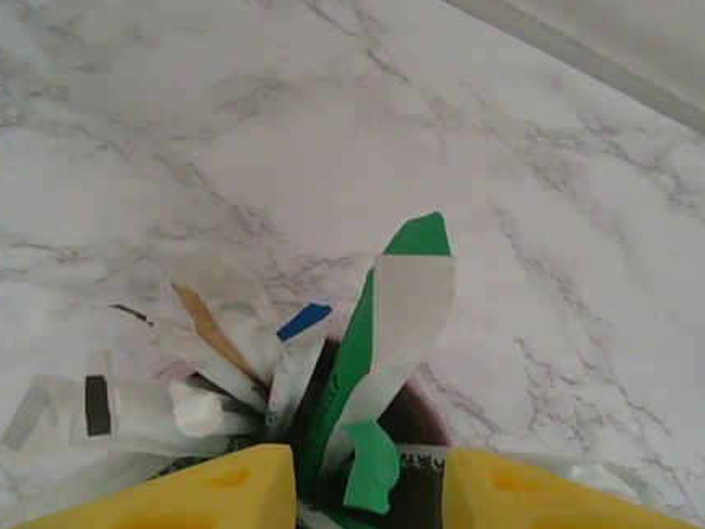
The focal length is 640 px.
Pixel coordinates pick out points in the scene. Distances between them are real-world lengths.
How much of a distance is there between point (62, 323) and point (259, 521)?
26.4 cm

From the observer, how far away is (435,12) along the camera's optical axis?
0.390 meters

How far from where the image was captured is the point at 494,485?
0.077 metres

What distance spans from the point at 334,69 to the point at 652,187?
22.4 centimetres

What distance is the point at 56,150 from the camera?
0.314m

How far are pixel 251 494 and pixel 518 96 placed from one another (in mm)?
368

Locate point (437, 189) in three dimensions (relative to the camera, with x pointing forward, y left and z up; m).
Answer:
(0.371, -0.049, 0.043)

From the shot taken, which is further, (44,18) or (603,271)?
(603,271)

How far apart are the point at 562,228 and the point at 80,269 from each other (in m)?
0.275

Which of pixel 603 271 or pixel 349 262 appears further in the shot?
pixel 603 271

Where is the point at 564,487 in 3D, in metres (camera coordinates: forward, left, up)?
(0.076, -0.026, -0.027)

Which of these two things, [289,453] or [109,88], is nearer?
[289,453]

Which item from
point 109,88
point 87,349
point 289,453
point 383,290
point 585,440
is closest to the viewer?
point 289,453

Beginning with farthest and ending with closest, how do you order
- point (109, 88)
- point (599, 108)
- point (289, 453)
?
1. point (599, 108)
2. point (109, 88)
3. point (289, 453)

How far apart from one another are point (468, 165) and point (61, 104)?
0.730 ft

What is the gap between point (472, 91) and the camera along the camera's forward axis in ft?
1.276

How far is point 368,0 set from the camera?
37.8 cm

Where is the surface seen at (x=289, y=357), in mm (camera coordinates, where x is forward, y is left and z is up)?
(124, 12, -18)

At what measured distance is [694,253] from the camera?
1.381 ft

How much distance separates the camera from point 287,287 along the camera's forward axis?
1.104 ft

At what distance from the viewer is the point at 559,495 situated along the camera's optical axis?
0.074 metres

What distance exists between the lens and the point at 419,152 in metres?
0.372

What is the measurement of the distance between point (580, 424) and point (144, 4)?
1.115 ft
